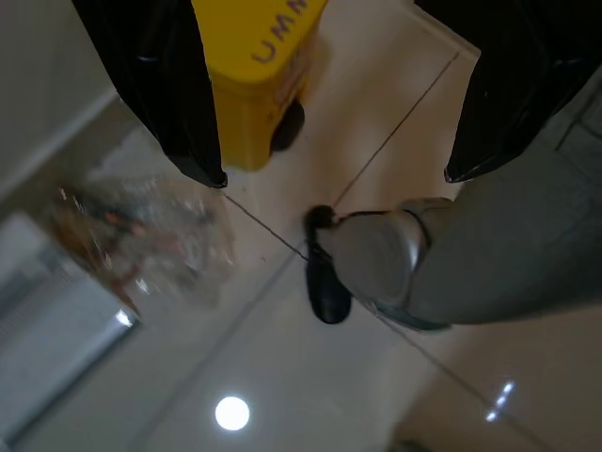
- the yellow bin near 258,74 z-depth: 361 millimeters
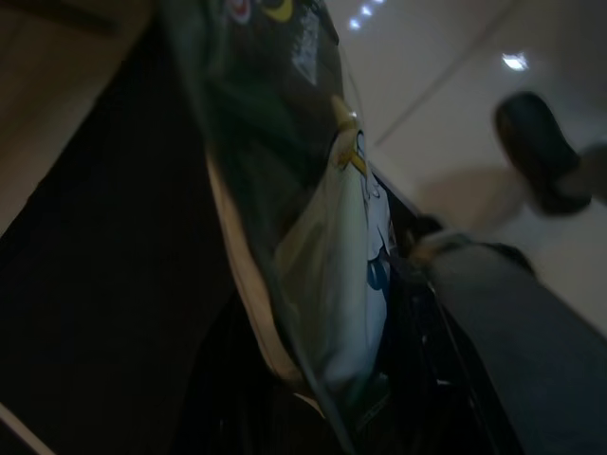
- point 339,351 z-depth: 69 millimeters
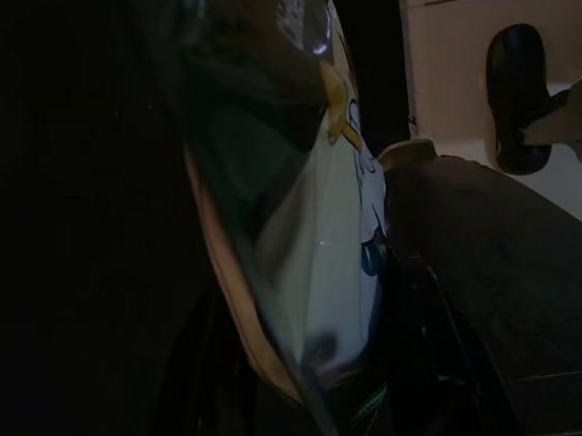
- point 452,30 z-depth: 534 millimeters
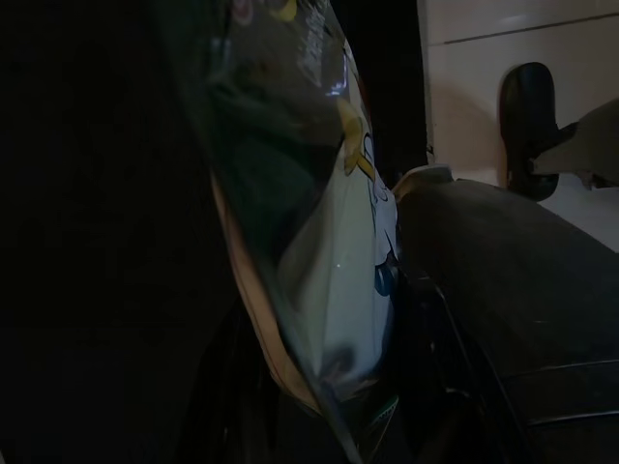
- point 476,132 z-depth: 560 millimeters
